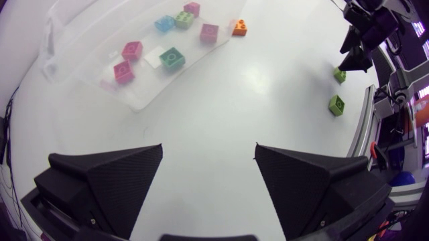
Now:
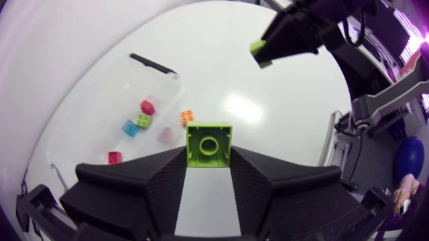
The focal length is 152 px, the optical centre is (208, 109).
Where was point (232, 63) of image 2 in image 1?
[284, 7]
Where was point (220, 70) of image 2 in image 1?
[272, 7]
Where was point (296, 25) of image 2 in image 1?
moved
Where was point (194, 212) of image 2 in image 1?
[229, 139]
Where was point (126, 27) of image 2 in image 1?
out of view
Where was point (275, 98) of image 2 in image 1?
[323, 47]
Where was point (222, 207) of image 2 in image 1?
[267, 139]
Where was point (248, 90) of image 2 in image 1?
[299, 30]
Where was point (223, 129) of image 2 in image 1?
moved
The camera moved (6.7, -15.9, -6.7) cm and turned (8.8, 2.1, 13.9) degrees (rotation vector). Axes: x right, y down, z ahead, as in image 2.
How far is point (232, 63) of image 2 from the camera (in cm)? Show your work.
In image 1: (284, 7)
Lens distortion: too large to triangulate
Depth: about 47.4 cm
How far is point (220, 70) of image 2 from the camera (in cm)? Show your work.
In image 1: (272, 7)
Lens distortion: too large to triangulate
Depth: about 45.9 cm
